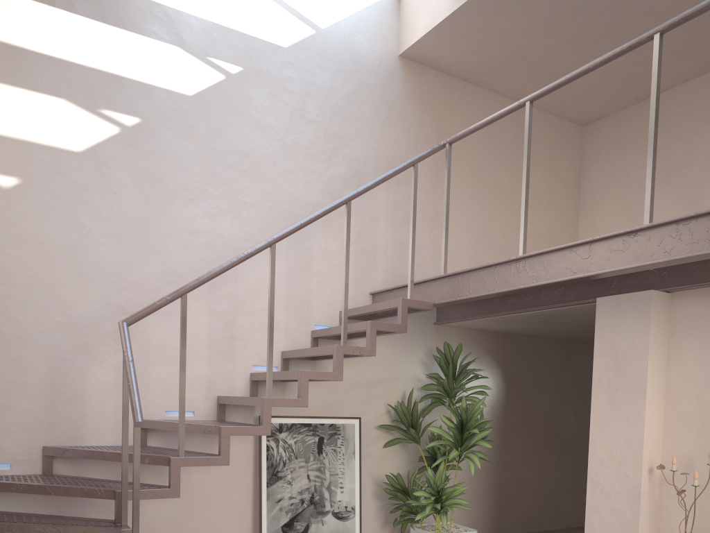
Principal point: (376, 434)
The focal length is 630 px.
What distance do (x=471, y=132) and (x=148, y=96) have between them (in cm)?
224

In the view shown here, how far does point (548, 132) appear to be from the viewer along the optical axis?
6346 millimetres

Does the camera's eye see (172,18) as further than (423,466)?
No

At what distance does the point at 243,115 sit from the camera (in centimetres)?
469

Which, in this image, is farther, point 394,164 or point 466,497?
point 466,497

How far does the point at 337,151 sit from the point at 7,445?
332 centimetres

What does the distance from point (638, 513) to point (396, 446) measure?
233 cm

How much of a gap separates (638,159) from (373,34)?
276 cm

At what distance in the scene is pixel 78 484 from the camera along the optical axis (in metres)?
3.75

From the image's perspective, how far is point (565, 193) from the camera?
6528mm

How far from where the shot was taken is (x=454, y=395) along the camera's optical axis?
5.34 meters

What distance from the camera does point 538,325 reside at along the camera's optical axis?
218 inches

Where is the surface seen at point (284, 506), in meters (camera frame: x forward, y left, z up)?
(4.90, 0.71, -0.56)

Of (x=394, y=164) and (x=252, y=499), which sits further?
(x=394, y=164)

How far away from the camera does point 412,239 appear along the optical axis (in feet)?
14.7

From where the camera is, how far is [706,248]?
114 inches

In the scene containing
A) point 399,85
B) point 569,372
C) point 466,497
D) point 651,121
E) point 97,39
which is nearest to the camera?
point 651,121

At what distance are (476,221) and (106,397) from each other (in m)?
3.67

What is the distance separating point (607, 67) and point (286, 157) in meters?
2.94

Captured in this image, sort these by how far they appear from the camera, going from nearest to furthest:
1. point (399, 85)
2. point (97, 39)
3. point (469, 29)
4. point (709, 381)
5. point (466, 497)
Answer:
point (709, 381)
point (97, 39)
point (469, 29)
point (399, 85)
point (466, 497)

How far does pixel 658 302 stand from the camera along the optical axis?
3742 millimetres

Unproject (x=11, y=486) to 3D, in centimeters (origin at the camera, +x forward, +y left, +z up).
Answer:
(369, 214, -31)

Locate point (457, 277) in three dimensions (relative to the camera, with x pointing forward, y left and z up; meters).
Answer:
(4.41, -0.57, 1.10)
